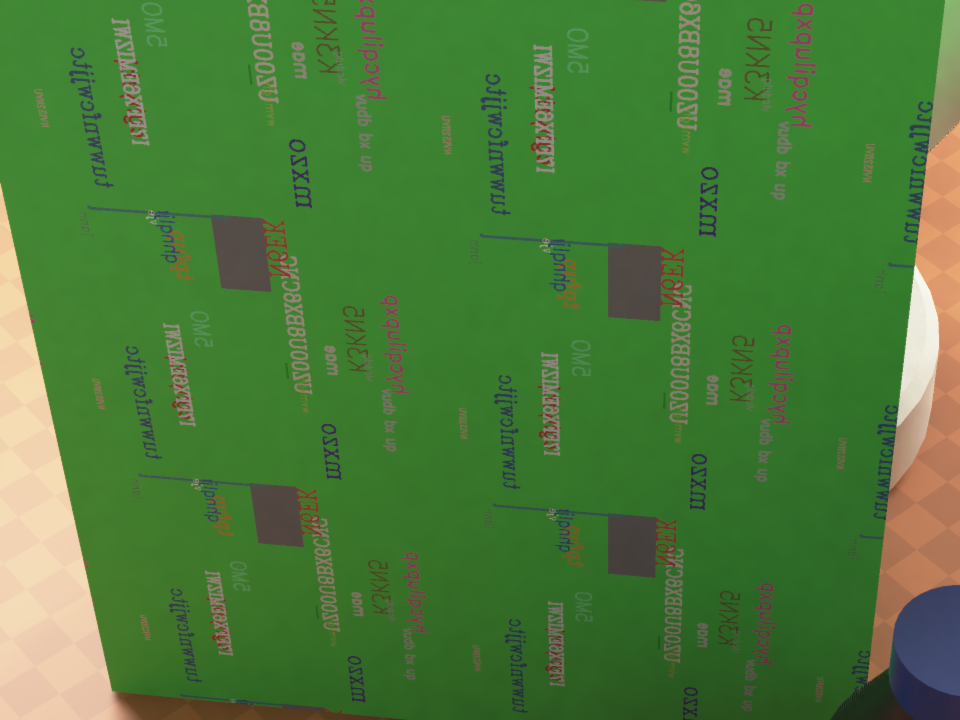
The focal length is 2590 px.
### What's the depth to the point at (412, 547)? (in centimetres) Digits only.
66.1

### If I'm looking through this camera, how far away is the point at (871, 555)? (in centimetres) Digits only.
63.8

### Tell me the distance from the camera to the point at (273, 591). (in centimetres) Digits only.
68.2

